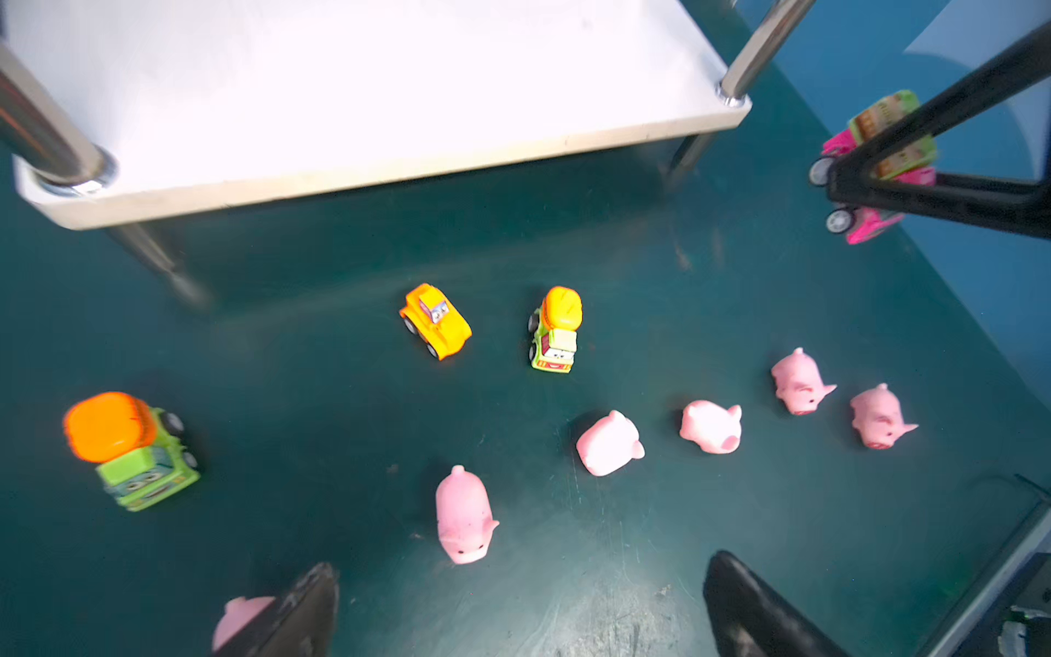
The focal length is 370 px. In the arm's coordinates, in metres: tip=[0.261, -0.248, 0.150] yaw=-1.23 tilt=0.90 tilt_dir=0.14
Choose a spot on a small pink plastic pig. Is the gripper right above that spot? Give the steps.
Small pink plastic pig: at (465, 514)
Spot straight below the gripper: (462, 553)
Offset right in the image ≈ 0.000 m
Offset up in the image ≈ 0.018 m
Image right, in the arm's axes = (cos(yaw), sin(yaw)) = (cos(-1.23), sin(-1.23)) = (0.334, -0.942)
Image up, in the arm's axes = (-sin(yaw), cos(yaw)) = (0.942, 0.334)
Move = offset right · image right + offset up · image up = 0.000 · (0.334, -0.942) + 0.018 · (0.942, 0.334) = (0.017, 0.006) m
Target = tip + move = (0.261, -0.248) + (0.017, 0.006) = (0.278, -0.242) m
Length of the move = √(0.017² + 0.006²) = 0.018 m
Lined up (within 0.02 m)? 0.018 < 0.02, so yes
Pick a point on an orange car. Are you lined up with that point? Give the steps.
Orange car: at (428, 313)
Spot straight below the gripper: (462, 553)
Offset right in the image ≈ -0.030 m
Offset up in the image ≈ 0.128 m
Image right, in the arm's axes = (cos(yaw), sin(yaw)) = (cos(-1.23), sin(-1.23)) = (0.334, -0.942)
Image up, in the arm's axes = (-sin(yaw), cos(yaw)) = (0.942, 0.334)
Move = offset right · image right + offset up · image up = -0.030 · (0.334, -0.942) + 0.128 · (0.942, 0.334) = (0.111, 0.071) m
Target = tip + move = (0.261, -0.248) + (0.111, 0.071) = (0.372, -0.177) m
Length of the move = √(0.111² + 0.071²) = 0.132 m
Lined up (within 0.02 m)? 0.132 ≥ 0.02, so no
